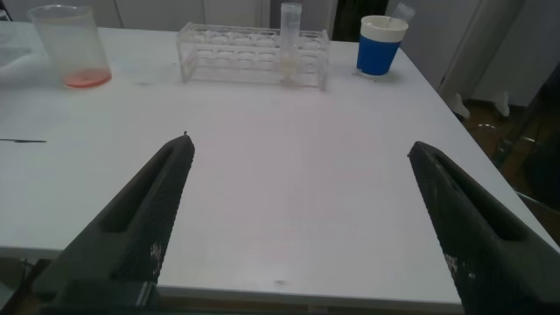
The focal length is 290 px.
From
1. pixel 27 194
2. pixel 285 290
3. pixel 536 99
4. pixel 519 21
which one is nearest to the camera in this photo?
pixel 285 290

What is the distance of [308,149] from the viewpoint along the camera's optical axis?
1.171ft

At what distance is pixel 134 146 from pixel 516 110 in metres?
2.227

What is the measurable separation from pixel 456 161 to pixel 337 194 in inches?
6.72

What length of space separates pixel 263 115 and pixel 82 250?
0.353 meters

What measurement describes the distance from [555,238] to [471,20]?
1.016 meters

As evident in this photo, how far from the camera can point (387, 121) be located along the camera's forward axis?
0.412m

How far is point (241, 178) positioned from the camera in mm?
313

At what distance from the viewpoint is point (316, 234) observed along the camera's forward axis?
263 mm

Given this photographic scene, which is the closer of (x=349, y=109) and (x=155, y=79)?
(x=349, y=109)

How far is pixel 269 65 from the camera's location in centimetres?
48.3

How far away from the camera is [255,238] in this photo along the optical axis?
0.842ft

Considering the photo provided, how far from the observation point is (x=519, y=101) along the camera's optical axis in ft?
5.838

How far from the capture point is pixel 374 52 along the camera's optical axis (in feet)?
1.586

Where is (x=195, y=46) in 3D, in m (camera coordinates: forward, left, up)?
(0.460, 0.135, 0.185)

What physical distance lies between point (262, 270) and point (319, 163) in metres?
0.149

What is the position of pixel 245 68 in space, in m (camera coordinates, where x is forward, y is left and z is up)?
(0.489, 0.056, 0.158)

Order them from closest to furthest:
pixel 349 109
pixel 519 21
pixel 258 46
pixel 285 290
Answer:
1. pixel 285 290
2. pixel 349 109
3. pixel 258 46
4. pixel 519 21

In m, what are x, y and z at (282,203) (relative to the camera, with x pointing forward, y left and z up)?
(0.288, -0.004, -0.043)

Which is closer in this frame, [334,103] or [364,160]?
[364,160]

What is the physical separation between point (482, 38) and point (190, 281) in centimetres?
184.3

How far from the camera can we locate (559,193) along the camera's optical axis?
1.222 metres

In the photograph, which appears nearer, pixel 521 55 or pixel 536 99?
pixel 536 99
